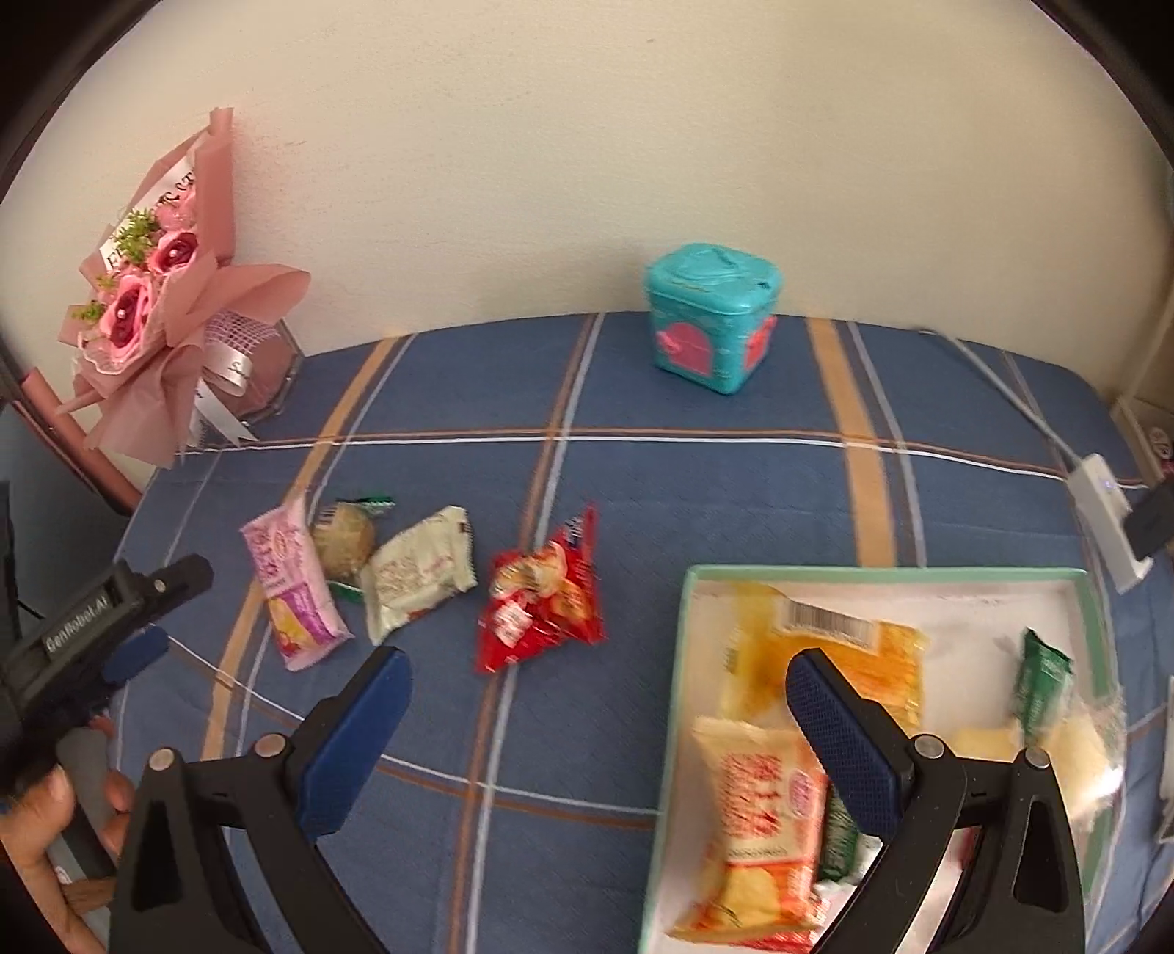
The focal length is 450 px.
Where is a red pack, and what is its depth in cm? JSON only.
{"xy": [540, 595], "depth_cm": 20.7}
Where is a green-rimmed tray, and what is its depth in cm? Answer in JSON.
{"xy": [881, 577], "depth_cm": 19.7}
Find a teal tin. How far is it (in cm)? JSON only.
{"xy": [710, 327], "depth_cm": 26.3}
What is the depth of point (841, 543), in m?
0.233
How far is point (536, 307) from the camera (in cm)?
38.9
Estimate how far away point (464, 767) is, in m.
0.203
